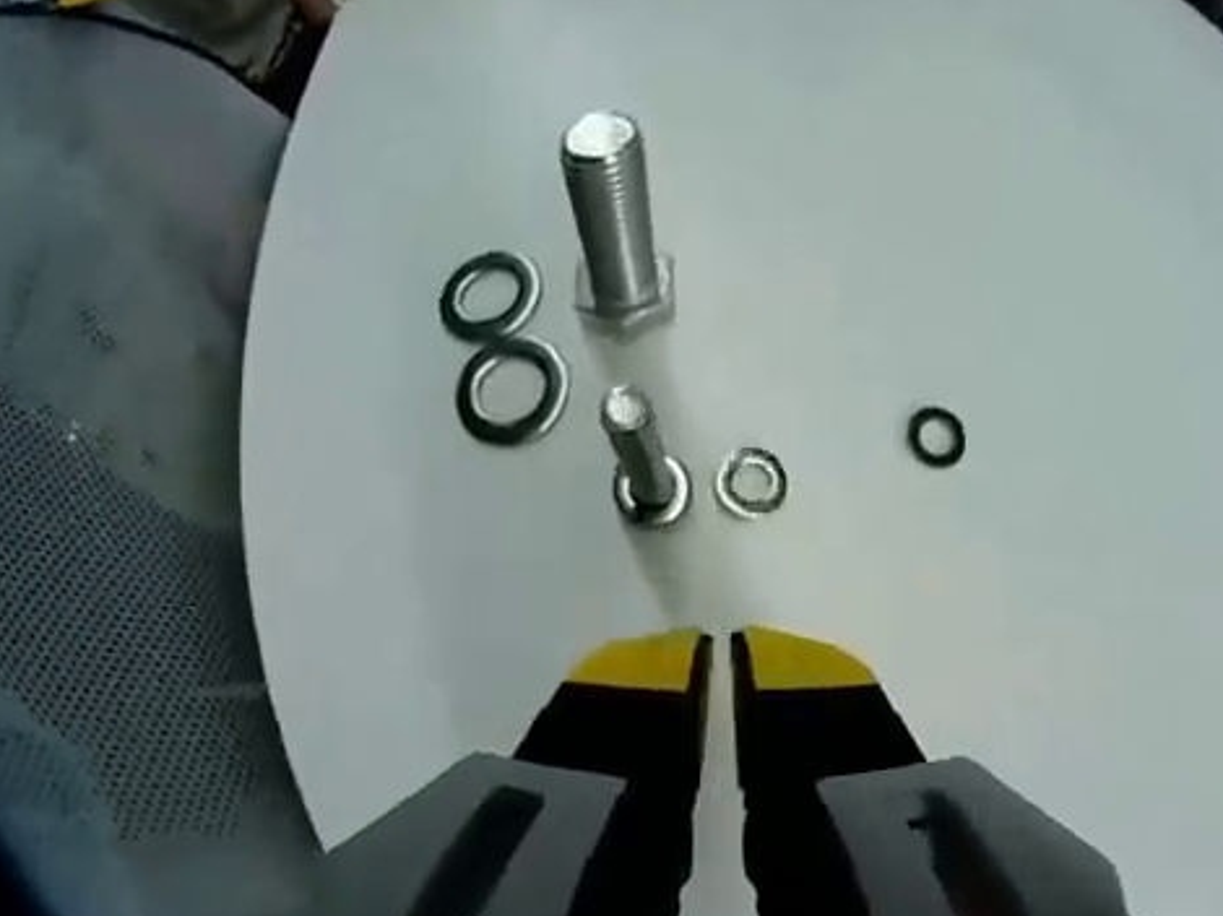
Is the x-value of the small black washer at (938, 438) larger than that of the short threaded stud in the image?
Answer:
Yes
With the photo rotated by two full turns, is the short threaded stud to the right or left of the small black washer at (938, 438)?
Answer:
Left
